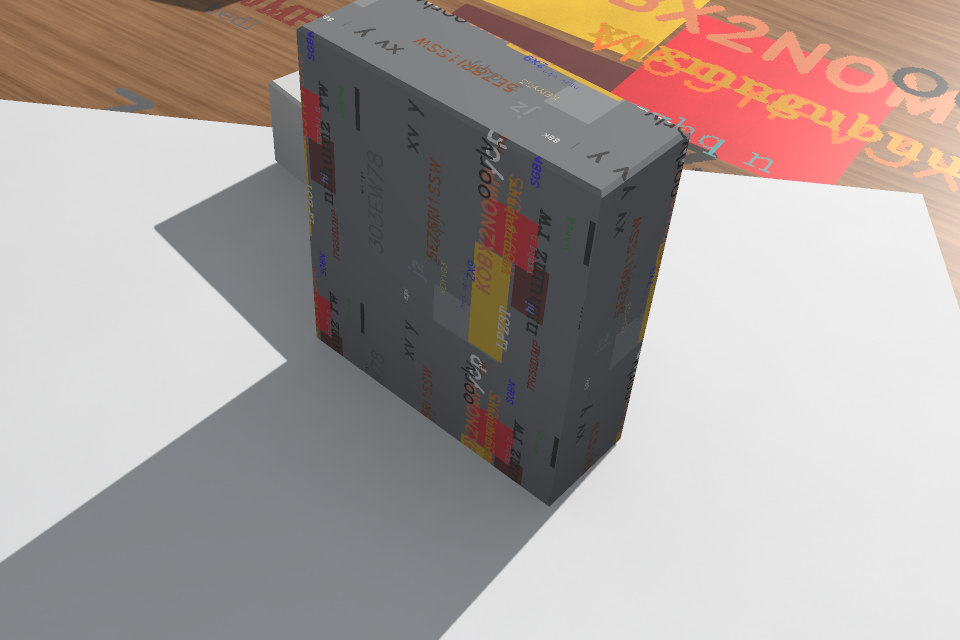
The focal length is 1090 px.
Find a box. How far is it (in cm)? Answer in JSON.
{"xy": [482, 231], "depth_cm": 19.8}
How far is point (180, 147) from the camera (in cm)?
31.5
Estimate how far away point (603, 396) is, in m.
0.222
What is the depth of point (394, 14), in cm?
21.0
